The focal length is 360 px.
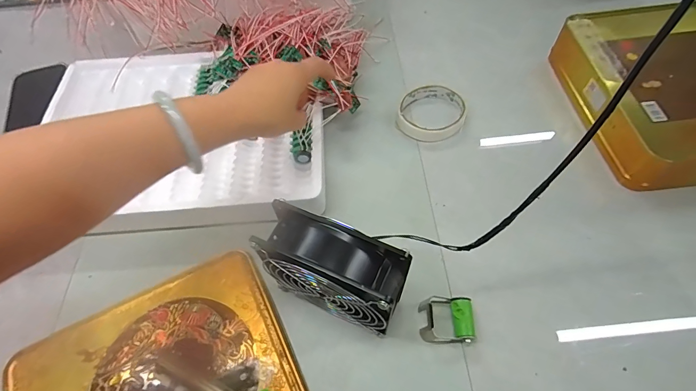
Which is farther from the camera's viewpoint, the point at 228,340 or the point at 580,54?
the point at 580,54

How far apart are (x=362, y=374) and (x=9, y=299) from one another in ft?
1.238

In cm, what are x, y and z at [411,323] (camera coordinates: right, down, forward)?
(6.0, 12.3, 34.6)

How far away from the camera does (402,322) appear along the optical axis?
34.7cm

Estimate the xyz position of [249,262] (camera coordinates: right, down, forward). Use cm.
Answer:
(-10.2, 6.9, 37.4)

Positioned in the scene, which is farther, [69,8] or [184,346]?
[69,8]

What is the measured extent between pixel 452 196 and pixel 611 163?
7.54 inches

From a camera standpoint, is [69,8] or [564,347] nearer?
[564,347]

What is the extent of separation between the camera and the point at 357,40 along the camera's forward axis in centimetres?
51.2

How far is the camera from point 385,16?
0.595 metres

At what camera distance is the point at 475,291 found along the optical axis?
0.358 metres

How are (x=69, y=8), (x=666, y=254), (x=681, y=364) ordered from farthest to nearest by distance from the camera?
(x=69, y=8)
(x=666, y=254)
(x=681, y=364)

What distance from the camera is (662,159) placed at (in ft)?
1.226

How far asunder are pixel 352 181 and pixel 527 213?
200 mm

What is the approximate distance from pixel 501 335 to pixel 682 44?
43.1 cm

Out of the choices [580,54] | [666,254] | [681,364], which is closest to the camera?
[681,364]

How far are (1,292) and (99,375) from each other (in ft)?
0.556

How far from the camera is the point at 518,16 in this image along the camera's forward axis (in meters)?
0.568

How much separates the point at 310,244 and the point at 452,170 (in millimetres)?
227

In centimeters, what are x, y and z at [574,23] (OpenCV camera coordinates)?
(30.2, -22.9, 48.1)

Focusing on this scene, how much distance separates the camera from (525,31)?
55.2cm

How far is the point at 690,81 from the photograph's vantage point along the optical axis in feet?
1.373

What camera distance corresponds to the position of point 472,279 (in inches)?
14.41
